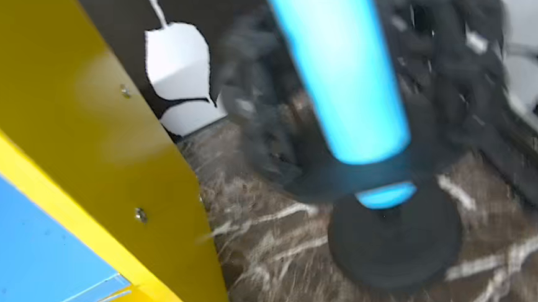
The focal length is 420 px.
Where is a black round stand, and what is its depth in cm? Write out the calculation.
Pixel: (393, 248)
Opposite edges: (331, 253), (461, 226)
Size in pixels = √((461 - 331)² + (253 - 226)²) = 133 px
Physical size ≈ 10.6 cm
Distance = focal length · physical size / size in pixels = 420 · 10.6 / 133 = 33.5 cm
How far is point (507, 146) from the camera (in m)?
0.40
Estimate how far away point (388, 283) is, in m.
0.32
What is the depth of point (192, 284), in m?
0.28
